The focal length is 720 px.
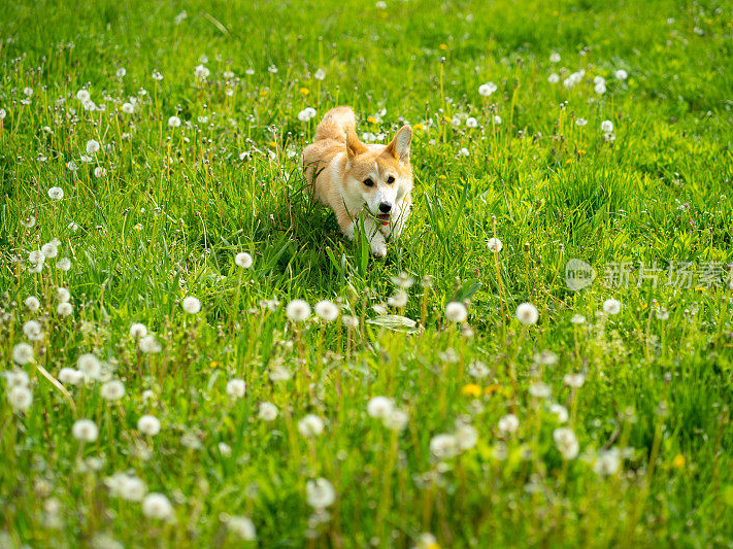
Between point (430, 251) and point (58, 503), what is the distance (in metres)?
2.45

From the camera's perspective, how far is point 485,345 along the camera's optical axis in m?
3.12

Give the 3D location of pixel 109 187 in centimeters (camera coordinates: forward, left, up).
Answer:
(448, 159, 54)

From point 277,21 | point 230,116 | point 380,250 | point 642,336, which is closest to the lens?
point 642,336

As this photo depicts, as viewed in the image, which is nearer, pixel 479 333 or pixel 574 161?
pixel 479 333

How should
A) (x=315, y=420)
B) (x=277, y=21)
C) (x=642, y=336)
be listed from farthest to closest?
(x=277, y=21) → (x=642, y=336) → (x=315, y=420)

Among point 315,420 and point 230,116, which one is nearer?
point 315,420

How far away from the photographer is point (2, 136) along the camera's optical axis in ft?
16.3

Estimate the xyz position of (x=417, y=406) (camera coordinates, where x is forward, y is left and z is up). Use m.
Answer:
(2.41, -0.17, -0.44)

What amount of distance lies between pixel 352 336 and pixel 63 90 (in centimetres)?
375

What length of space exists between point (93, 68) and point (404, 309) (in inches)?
162

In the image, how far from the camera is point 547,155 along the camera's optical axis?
203 inches

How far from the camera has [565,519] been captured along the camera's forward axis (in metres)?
2.02

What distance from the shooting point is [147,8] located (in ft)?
26.2

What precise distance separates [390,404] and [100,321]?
156 cm

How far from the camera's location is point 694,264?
12.4ft

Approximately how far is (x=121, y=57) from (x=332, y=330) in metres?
4.26

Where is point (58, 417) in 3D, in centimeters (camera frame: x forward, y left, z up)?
(258, 110, -51)

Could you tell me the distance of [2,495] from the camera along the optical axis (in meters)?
2.16

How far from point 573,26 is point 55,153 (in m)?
5.55

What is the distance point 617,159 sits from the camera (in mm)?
5151

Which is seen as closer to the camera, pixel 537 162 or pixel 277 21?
pixel 537 162

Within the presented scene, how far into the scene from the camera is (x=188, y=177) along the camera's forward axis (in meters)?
4.66
